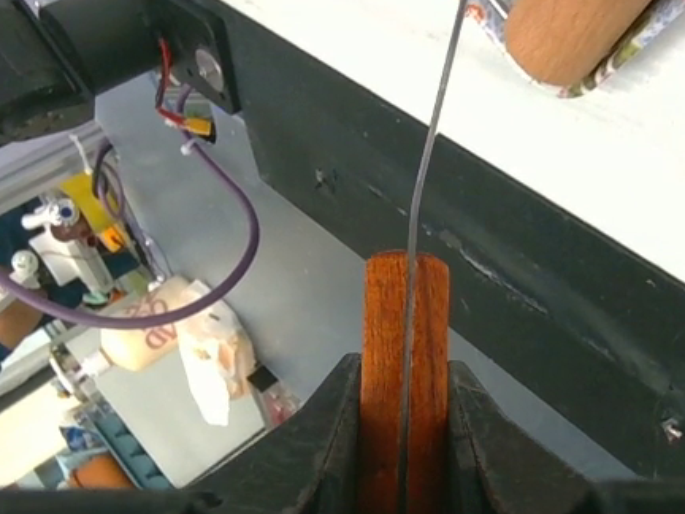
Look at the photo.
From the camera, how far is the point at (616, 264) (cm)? 26.6 centimeters
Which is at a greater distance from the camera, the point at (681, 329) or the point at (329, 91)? The point at (329, 91)
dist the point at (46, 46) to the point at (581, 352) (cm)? 36.7 centimeters
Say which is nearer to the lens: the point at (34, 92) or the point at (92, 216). The point at (34, 92)
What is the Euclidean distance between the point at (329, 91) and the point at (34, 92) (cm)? 18.5 centimeters
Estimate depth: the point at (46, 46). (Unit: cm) 44.9 centimeters
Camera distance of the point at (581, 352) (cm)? 31.4 centimeters
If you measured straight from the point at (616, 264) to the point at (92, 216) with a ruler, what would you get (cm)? 90.1 centimeters
